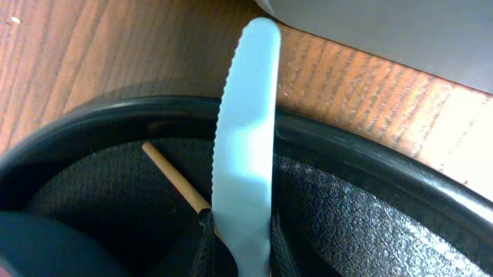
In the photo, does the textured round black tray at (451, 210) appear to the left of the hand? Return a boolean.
false
